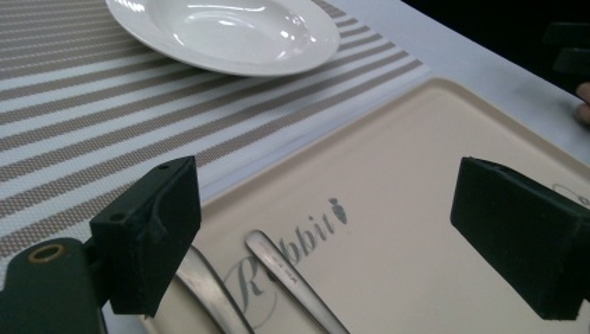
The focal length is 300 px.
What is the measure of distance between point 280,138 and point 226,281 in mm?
120

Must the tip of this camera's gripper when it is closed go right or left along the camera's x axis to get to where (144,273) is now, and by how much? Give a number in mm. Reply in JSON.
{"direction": "left", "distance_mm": 42}

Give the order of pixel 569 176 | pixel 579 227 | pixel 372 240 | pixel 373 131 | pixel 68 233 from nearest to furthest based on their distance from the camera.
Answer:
pixel 579 227
pixel 68 233
pixel 372 240
pixel 373 131
pixel 569 176

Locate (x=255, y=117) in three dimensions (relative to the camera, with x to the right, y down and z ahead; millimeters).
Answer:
(-32, -41, 247)

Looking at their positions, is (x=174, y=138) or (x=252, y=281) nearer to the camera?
(x=252, y=281)

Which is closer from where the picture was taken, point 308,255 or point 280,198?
point 308,255

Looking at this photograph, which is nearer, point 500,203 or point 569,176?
point 500,203

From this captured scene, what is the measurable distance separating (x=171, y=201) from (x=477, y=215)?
8.8 centimetres

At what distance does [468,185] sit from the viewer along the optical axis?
9.4 centimetres

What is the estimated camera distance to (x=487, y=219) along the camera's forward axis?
0.087m

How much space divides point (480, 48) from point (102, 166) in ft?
1.836

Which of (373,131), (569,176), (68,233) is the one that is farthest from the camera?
(569,176)

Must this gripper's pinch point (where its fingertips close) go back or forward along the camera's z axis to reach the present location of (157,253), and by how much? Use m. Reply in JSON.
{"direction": "back", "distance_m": 0.042}

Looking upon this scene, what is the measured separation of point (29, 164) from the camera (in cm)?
17.3

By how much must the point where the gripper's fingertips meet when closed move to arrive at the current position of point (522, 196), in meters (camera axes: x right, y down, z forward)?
(0.047, 0.006, -0.036)

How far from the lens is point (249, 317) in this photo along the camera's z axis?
0.481 feet

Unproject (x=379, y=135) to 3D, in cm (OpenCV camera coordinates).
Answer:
(7.4, -2.8, 26.8)

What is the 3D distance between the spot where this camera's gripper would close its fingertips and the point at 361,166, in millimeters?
131

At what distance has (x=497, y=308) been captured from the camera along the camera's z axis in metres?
0.186

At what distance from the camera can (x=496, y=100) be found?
0.384 metres

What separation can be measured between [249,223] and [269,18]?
26.1cm

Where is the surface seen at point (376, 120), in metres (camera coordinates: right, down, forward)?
(0.075, -0.043, 0.279)

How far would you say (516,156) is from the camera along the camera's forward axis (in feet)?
0.992

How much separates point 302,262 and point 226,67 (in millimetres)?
150

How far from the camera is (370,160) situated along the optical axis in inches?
9.60

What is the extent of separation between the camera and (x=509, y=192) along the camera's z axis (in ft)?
0.259

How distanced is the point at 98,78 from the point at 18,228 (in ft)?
0.426
